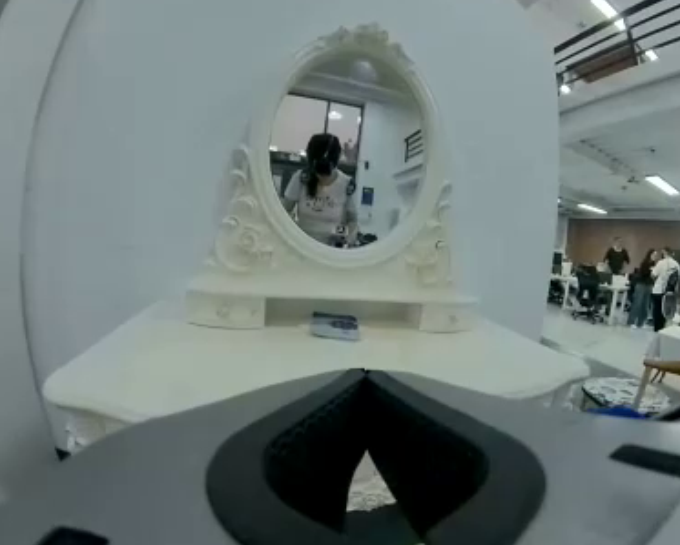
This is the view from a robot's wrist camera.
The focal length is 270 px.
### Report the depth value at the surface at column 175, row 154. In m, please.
0.611 m

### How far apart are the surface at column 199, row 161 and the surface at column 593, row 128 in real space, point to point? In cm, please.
364.6 cm

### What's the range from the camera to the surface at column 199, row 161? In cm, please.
62.6 cm

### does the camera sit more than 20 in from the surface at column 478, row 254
yes

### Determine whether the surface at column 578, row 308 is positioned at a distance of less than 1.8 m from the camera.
no

